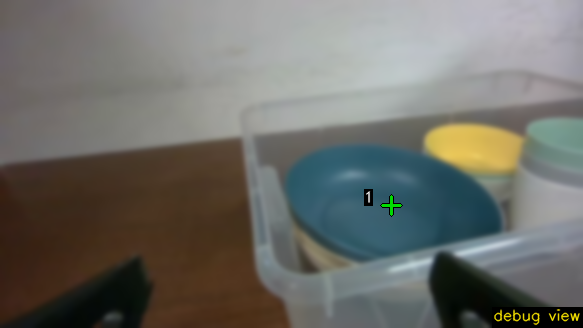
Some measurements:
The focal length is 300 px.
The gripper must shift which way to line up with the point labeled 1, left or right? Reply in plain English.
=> Horizontally, the point labeled 1 is offset from the gripper to the right.
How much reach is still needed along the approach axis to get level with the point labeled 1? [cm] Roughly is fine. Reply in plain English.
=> To be level with the point labeled 1, the gripper must still advance 22 cm.
